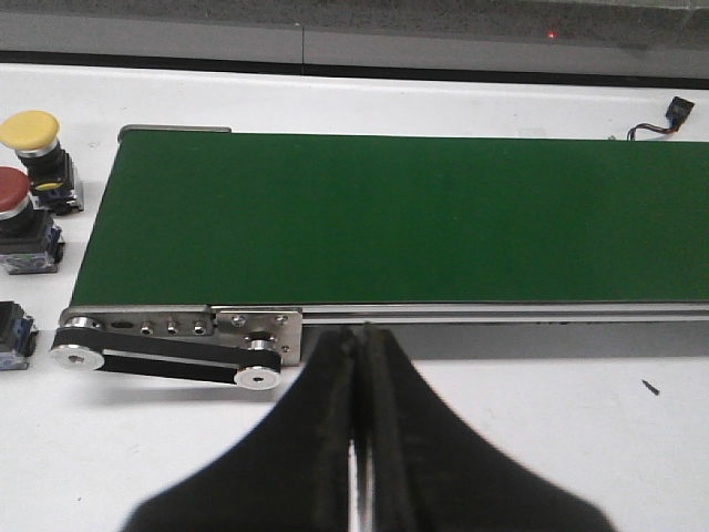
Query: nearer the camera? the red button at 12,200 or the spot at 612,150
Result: The red button at 12,200
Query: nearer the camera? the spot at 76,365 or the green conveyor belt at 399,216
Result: The spot at 76,365
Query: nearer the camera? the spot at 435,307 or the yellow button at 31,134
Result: The spot at 435,307
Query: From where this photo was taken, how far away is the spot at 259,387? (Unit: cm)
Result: 33.0 cm
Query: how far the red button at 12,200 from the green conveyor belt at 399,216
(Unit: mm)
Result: 244 mm
